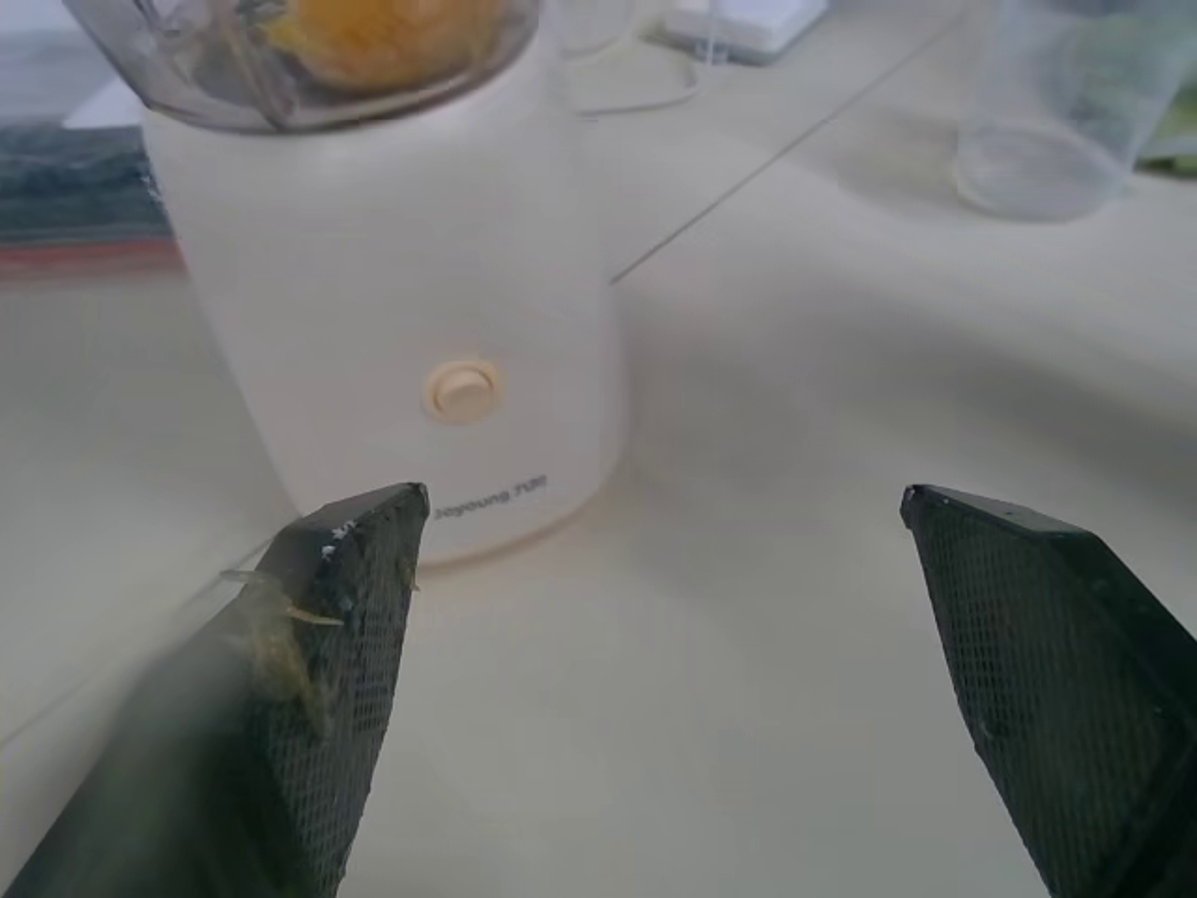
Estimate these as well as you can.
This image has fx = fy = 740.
Question: For a two-finger grasp, how wide is the round switch? Tell me briefly.
Answer: About 2.2 cm, judging by the image.

Question: Between the lid @ [438, 38] and the round switch, what's closest to the camera? Tell me briefly.
Answer: The lid sits closer.

